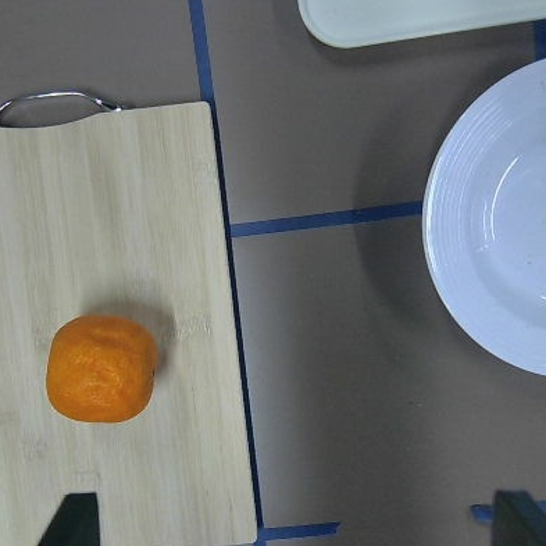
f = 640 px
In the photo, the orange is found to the left of the gripper.
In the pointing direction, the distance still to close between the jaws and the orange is 0.25 m.
